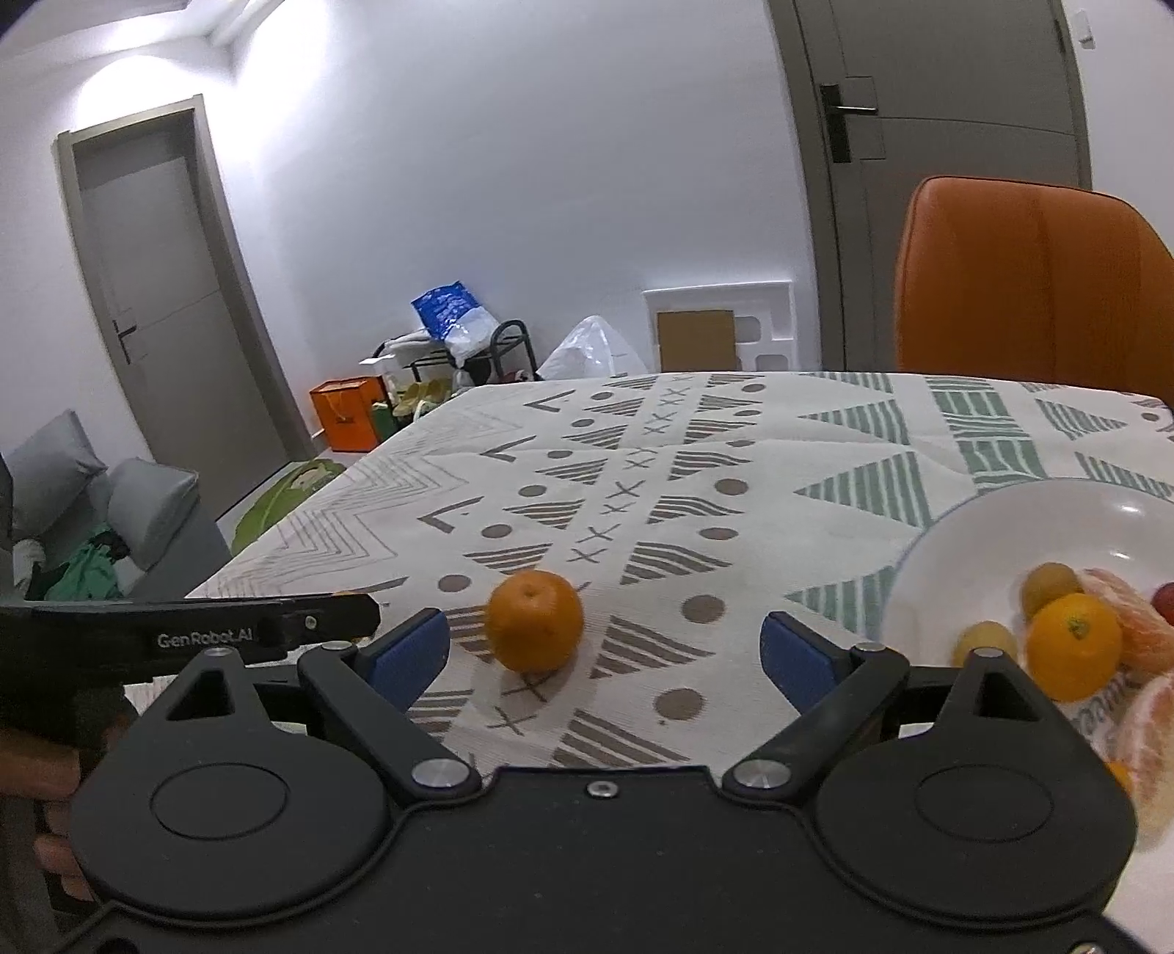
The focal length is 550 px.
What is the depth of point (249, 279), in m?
2.11
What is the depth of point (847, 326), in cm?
144.7
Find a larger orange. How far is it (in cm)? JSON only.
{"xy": [534, 621], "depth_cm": 19.9}
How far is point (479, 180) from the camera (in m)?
1.64
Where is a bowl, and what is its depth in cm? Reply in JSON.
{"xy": [976, 529], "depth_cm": 18.2}
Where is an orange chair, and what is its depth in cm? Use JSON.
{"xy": [1028, 287], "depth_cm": 47.4}
